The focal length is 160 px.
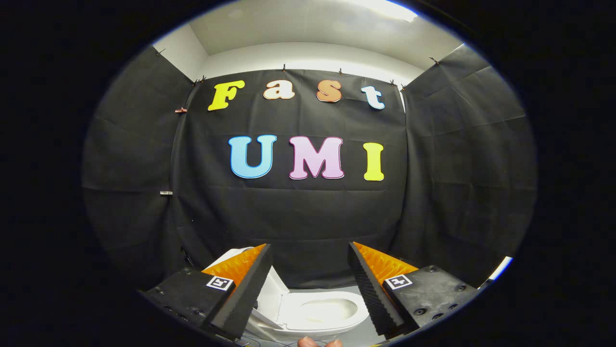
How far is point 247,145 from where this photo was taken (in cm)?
95.7

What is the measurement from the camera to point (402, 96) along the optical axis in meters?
1.146

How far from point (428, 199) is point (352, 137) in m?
0.768

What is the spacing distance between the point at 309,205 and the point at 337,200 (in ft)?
0.600

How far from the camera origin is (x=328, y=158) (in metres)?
1.023

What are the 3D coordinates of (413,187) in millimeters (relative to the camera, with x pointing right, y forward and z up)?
(790, 1052, -68)

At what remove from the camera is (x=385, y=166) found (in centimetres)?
108.2

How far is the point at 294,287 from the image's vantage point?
3.326 ft

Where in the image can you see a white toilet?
(320,313)

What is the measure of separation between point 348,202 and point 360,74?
1365 millimetres

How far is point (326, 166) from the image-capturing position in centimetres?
101.4

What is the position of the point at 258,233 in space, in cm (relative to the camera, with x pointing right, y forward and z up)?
(-34.8, 92.7, -39.6)

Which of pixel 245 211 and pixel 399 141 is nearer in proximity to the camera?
pixel 245 211

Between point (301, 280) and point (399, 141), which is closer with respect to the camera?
point (301, 280)

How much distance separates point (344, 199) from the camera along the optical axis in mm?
1014

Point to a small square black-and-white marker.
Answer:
[219, 282]

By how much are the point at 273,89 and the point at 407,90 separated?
125.6 centimetres

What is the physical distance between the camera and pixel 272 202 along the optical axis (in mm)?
944

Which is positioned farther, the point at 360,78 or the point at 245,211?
the point at 360,78
